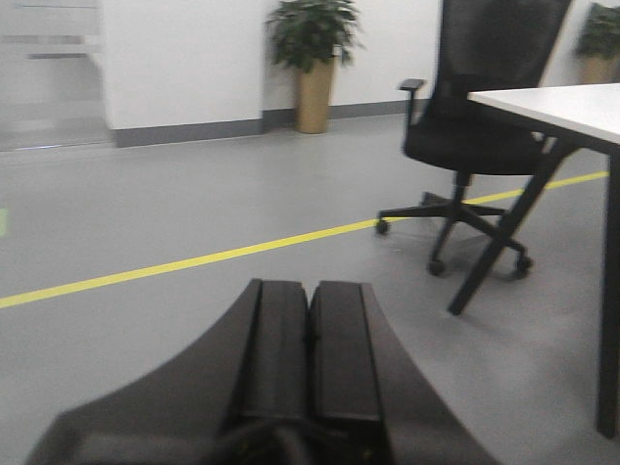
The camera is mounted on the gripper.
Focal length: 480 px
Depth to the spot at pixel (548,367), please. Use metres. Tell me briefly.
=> Approximately 1.4 meters.
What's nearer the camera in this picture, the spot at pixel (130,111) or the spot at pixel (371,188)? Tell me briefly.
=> The spot at pixel (371,188) sits closer.
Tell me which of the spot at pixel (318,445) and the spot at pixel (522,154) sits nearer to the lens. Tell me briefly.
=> That would be the spot at pixel (318,445).
